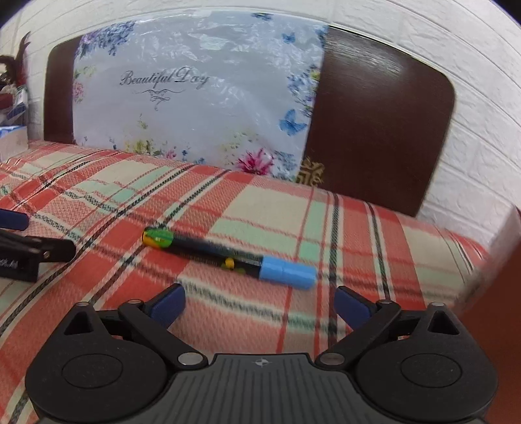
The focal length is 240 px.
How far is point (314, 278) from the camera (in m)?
0.17
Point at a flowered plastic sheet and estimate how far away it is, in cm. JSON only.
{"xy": [212, 87], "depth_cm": 29.9}
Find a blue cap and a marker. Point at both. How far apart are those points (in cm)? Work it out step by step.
Blue cap: pixel (299, 276), depth ≈ 16.9 cm
Marker: pixel (270, 268), depth ≈ 16.8 cm
Difference in the image plane ≈ 2.2 cm
Depth difference = 16.9 - 16.8 = 0.1 cm
Distance = sqrt(difference in the image plane^2 + depth difference^2) = sqrt(2.2^2 + 0.1^2) = 2.2 cm
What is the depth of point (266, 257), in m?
0.17
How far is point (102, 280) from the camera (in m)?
0.14
